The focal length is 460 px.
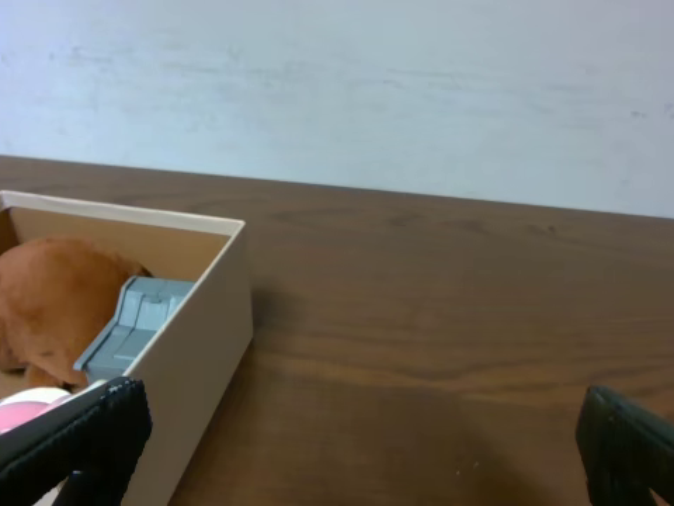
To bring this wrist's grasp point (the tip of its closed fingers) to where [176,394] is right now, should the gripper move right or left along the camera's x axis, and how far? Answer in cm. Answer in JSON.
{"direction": "left", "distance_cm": 8.6}

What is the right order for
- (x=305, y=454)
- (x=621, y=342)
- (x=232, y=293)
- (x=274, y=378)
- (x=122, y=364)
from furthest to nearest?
(x=621, y=342)
(x=274, y=378)
(x=232, y=293)
(x=305, y=454)
(x=122, y=364)

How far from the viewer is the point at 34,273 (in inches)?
10.85

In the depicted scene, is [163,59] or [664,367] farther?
[163,59]

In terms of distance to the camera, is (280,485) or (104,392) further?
(280,485)

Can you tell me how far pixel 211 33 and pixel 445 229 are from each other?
1.154 feet

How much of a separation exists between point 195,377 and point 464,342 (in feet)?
0.691

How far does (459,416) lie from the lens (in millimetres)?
303

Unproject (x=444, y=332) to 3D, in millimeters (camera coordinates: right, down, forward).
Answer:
(89, 66, 375)

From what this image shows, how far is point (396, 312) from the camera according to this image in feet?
1.294

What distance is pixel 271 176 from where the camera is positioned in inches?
24.00

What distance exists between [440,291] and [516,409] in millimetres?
138

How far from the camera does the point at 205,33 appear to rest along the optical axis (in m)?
0.526

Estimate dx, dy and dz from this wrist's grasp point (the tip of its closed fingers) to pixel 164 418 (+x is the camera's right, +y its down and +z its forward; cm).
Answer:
(-8.8, 4.7, 13.2)

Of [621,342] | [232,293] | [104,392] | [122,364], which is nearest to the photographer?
[104,392]

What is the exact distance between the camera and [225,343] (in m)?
0.299

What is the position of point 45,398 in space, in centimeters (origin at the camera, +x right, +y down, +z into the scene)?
(-17.1, 8.6, 27.4)

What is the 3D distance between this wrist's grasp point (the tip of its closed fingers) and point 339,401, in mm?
226

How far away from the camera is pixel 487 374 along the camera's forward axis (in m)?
0.336

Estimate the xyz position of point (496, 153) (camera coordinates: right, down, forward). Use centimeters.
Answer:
(19.5, -12.1, 54.6)

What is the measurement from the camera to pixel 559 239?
1.695 feet

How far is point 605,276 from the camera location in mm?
454

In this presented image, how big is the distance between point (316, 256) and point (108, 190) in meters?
0.295

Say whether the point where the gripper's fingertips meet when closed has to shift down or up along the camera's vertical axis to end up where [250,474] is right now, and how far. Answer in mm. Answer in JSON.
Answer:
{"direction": "down", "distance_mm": 93}

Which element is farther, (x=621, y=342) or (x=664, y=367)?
(x=621, y=342)

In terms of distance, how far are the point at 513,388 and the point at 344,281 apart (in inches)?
6.91

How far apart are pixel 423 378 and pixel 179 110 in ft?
1.487
